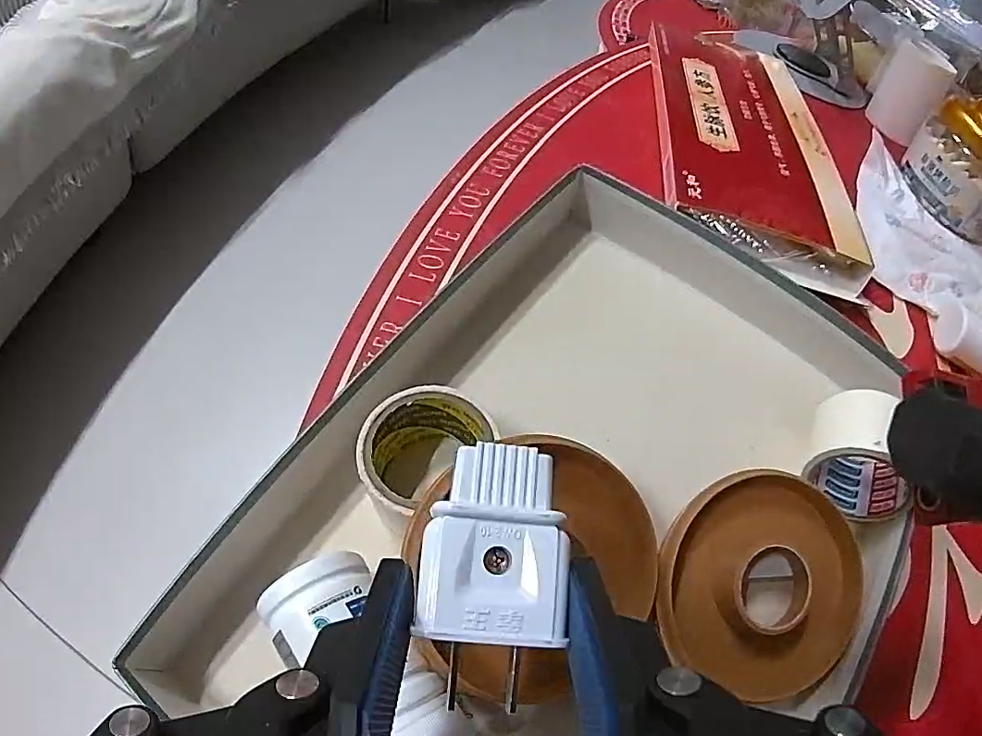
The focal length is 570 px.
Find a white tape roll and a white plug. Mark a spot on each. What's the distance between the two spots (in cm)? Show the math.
White tape roll: at (861, 421), depth ≈ 17.6 cm
White plug: at (496, 551), depth ≈ 10.9 cm
Offset across the image ≈ 13.9 cm
Depth offset = 17.6 − 10.9 = 6.7 cm
Total distance = √(offset across the image² + depth offset²) = √(13.9² + 6.7²) = 15.4 cm
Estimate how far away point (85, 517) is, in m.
0.615
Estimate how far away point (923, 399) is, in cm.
8.8
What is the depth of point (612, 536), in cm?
17.6
